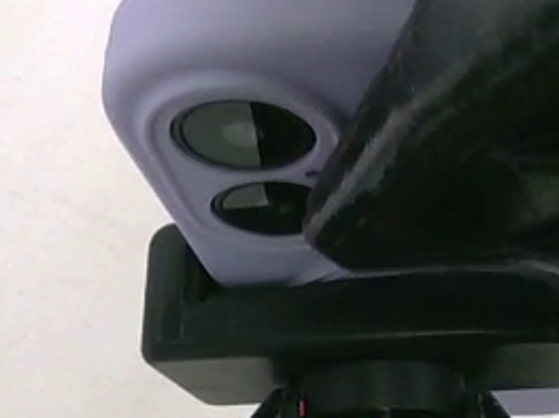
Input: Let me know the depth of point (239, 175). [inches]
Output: 4.1
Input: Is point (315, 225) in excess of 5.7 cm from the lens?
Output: yes
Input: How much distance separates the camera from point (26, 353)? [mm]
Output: 358
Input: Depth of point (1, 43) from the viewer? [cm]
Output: 44.5
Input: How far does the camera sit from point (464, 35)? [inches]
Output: 2.5
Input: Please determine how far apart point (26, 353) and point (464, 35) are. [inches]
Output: 12.8
